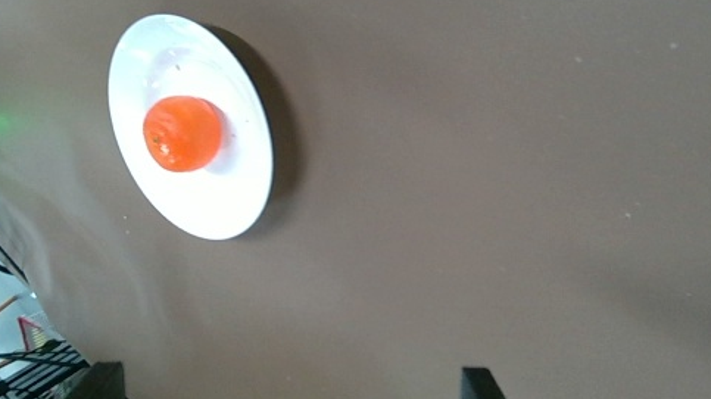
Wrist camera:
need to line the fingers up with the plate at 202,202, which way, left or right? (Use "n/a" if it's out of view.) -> left
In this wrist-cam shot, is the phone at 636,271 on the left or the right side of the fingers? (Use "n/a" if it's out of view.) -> n/a
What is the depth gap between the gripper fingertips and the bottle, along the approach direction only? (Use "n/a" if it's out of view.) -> n/a
